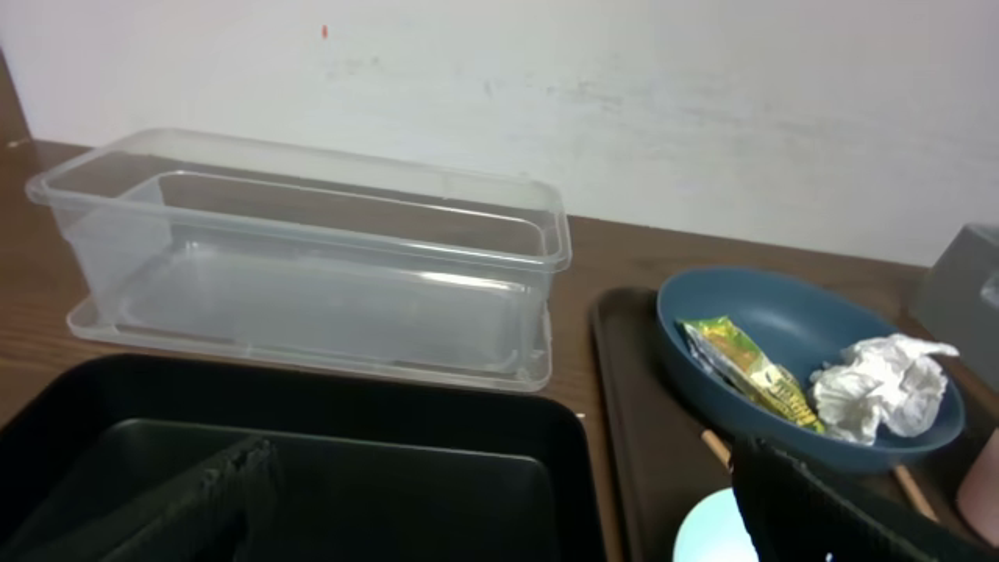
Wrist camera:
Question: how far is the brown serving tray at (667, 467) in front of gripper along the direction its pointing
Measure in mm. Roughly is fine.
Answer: The brown serving tray at (667, 467) is 158 millimeters ahead.

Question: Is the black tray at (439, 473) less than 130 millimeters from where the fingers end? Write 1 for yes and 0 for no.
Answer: 0

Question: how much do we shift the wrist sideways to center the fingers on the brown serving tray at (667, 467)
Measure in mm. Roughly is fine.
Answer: From here, 101 millimeters right.

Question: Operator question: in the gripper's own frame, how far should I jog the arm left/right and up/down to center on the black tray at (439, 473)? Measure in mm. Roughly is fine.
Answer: Aligning the claw with the black tray at (439, 473) in the tool frame takes 35 millimeters left and 150 millimeters down.

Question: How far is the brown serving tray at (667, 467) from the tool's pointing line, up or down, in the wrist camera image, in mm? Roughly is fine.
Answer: Just 167 millimeters down.

